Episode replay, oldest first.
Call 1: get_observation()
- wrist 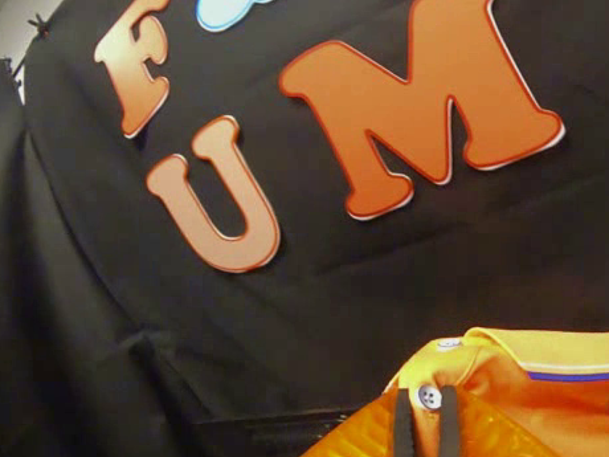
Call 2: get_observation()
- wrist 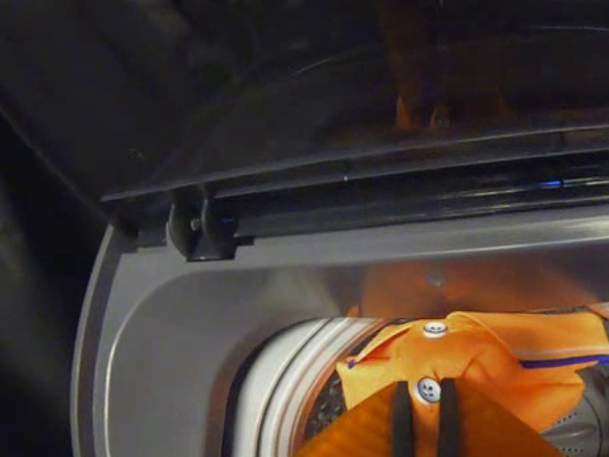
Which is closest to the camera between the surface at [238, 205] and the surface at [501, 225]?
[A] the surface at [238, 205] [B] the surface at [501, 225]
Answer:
[B] the surface at [501, 225]
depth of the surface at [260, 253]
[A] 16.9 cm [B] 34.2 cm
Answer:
[A] 16.9 cm
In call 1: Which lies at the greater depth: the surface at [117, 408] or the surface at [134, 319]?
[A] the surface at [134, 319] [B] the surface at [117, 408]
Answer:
[A] the surface at [134, 319]
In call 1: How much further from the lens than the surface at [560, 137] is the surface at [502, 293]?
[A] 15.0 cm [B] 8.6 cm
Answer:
[A] 15.0 cm
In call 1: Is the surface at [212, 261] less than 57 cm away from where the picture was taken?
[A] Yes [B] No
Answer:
[B] No
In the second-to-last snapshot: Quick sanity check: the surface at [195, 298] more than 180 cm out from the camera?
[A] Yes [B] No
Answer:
[B] No
